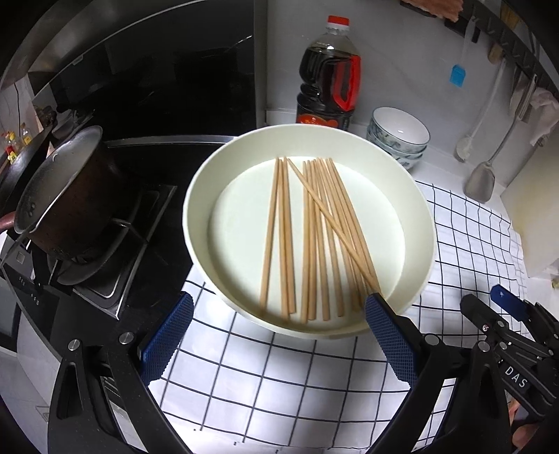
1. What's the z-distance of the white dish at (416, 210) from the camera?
approx. 0.241 m
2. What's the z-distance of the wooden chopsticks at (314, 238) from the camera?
approx. 0.252 m
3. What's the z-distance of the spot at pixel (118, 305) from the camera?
approx. 0.217 m
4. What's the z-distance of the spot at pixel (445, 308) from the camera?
approx. 0.232 m
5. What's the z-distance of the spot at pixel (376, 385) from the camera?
approx. 0.183 m
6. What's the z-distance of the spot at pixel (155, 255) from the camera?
approx. 0.264 m
